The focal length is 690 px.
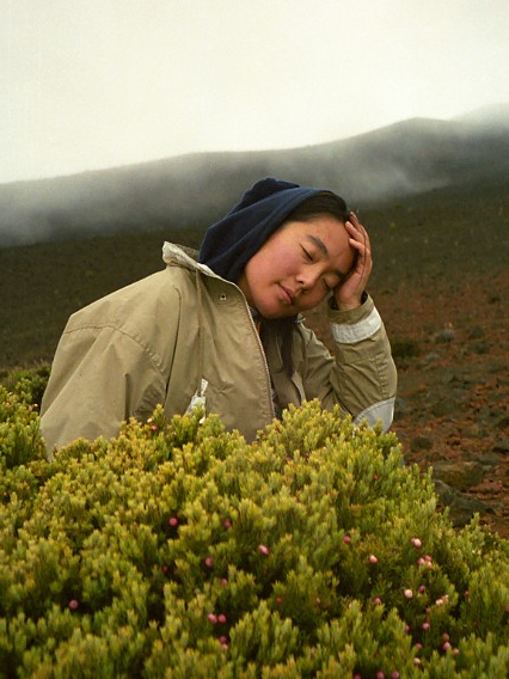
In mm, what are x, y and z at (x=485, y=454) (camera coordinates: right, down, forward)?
(3110, 1551, 9051)

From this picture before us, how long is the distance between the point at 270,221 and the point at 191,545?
2.41 meters

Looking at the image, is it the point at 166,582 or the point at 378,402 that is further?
the point at 378,402

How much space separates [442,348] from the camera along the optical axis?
17082 millimetres

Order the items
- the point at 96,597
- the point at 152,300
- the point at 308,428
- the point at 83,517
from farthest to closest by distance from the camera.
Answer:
the point at 152,300, the point at 308,428, the point at 83,517, the point at 96,597

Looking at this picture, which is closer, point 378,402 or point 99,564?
point 99,564

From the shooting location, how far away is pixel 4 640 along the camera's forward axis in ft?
6.08

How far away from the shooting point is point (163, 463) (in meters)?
2.84

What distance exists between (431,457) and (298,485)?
23.3ft

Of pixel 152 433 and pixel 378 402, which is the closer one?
pixel 152 433

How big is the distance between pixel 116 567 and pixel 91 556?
13 centimetres

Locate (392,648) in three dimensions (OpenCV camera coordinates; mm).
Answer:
(413, 926, 1996)

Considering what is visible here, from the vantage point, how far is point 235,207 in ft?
15.2

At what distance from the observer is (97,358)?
3.49m

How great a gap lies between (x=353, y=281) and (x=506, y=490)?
14.8 ft

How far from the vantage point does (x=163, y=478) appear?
8.65 feet

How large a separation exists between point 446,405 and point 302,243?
8.22 metres

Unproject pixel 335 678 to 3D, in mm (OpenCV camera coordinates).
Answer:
(212, 890, 1751)

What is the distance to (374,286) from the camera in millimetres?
30223

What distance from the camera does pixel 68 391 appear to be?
3.49 meters

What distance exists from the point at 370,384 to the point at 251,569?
273cm

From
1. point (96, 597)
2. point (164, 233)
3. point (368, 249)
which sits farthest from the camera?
point (164, 233)

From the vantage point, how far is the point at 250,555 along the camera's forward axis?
2.22 metres
